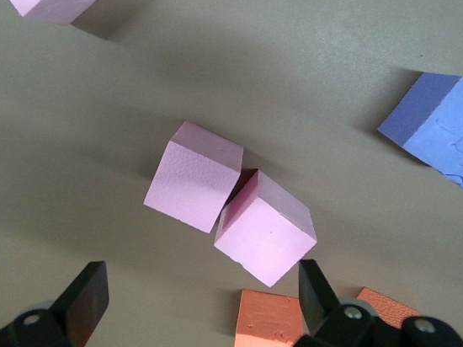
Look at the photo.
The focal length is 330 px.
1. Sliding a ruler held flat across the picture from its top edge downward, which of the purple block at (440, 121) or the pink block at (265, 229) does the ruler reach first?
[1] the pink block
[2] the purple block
2
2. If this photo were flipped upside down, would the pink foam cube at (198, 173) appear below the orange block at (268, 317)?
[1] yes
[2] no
1
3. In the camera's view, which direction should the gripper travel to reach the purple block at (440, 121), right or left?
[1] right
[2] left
1
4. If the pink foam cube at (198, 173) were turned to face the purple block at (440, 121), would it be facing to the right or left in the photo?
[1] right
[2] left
1
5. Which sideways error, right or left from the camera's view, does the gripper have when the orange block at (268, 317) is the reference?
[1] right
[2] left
2
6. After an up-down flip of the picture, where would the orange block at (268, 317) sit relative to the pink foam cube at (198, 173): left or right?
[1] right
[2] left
1
